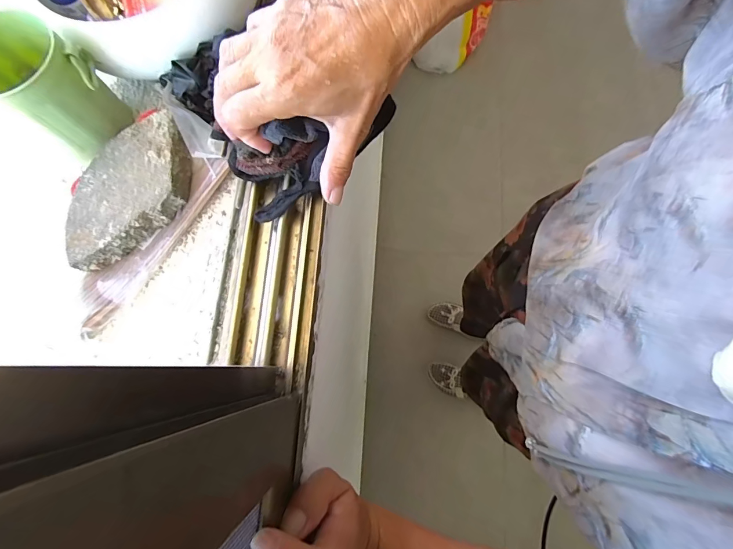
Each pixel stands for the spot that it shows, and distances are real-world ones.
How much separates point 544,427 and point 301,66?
33.6 cm

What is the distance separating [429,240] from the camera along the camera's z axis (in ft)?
4.80

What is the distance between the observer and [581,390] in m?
0.28

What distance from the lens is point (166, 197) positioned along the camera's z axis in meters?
0.31

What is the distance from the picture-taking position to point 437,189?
1482 millimetres

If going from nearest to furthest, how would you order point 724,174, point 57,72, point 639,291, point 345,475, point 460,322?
point 724,174 → point 639,291 → point 57,72 → point 345,475 → point 460,322

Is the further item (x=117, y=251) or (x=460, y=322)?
(x=460, y=322)

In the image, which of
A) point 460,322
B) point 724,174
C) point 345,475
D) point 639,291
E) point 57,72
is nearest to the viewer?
point 724,174

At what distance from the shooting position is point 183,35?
31.1 cm

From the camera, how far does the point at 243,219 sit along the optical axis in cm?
32.5

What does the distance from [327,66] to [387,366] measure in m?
1.14

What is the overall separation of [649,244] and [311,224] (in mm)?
234

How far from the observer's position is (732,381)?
0.540ft

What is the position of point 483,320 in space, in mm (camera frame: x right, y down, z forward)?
(311, 123, 1003)

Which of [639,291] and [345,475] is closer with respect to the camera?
[639,291]

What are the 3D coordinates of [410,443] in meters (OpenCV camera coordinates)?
(0.146, 0.559, 1.241)

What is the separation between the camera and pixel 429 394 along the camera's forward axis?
1.31 metres

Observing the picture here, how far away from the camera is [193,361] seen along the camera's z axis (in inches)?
11.91

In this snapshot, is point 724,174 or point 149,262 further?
point 149,262

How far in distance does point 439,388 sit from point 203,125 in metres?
1.11

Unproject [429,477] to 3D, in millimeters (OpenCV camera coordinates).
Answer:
(204, 653, 1209)

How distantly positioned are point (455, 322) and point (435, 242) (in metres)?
0.35

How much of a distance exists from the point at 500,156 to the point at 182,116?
137.6cm
